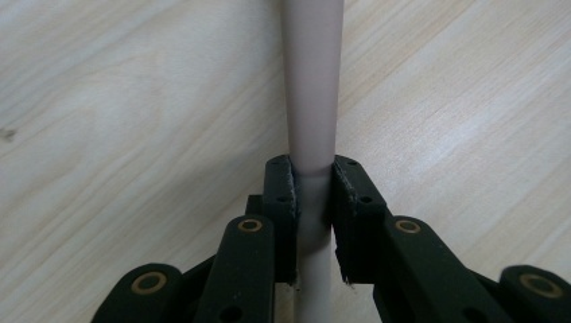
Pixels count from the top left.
Operator: Depth-wise, which is further back, pixel (59,224) or pixel (345,193)?
Robot: pixel (59,224)
Operator: If I'm looking through this camera, how far away is pixel (426,128), in centimeters? Round it. Digits only.
Robot: 13
Operator: camera to pixel (282,154) distance pls
Use centimeters. Round it. Digits only.
Robot: 12
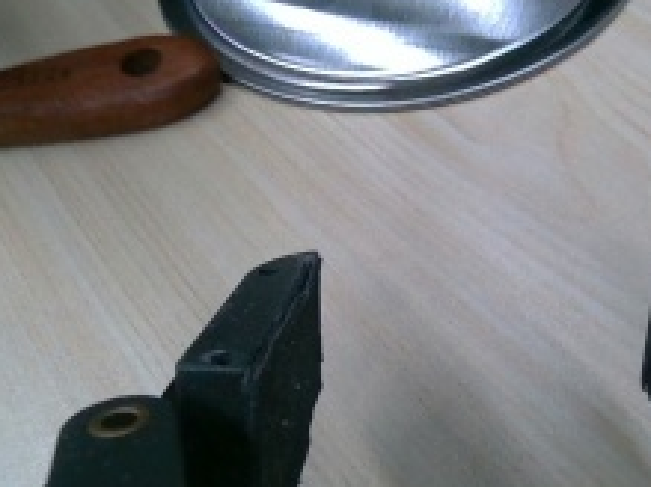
Operator: Depth-wise, which is further back, pixel (515,48) or pixel (358,402)?
Robot: pixel (515,48)
Operator: If I'm looking through this camera, how far away is pixel (117,432), in centimeters? Round it. Digits only.
Robot: 7
Operator: camera to pixel (120,96) distance pls
Use centimeters. Round it. Digits only.
Robot: 17
